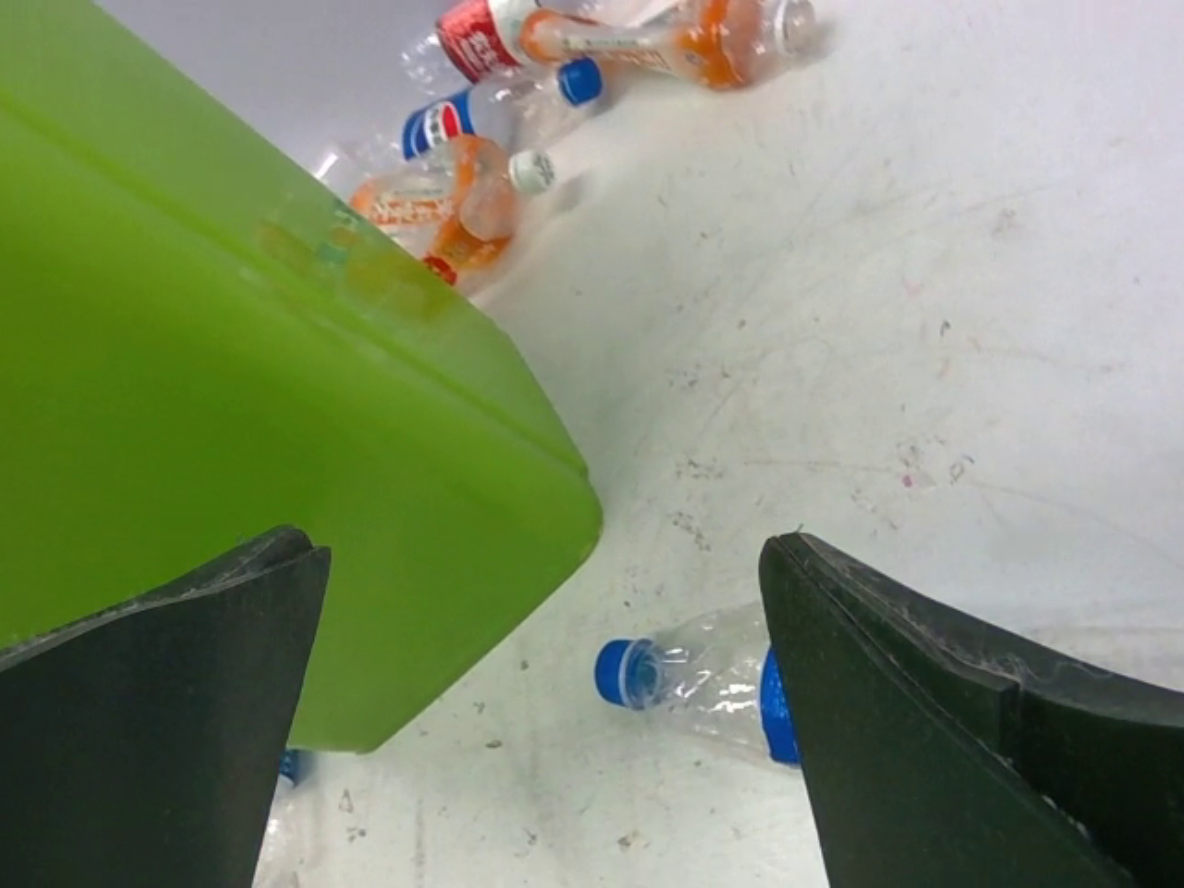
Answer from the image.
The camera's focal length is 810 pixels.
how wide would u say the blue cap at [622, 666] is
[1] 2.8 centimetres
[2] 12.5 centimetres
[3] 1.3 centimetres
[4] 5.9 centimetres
[1] 2.8 centimetres
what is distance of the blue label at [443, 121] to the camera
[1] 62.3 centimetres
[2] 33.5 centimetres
[1] 62.3 centimetres
